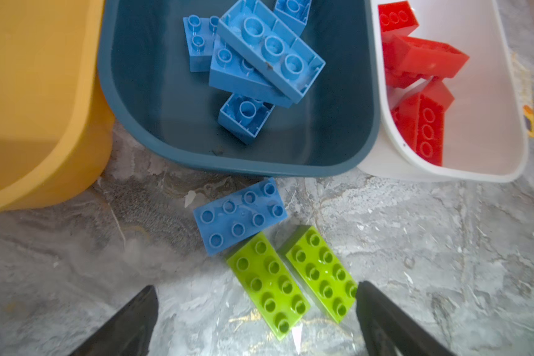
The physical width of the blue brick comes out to 1.2in.
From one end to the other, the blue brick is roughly 2.5in.
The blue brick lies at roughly 5.9in from the camera.
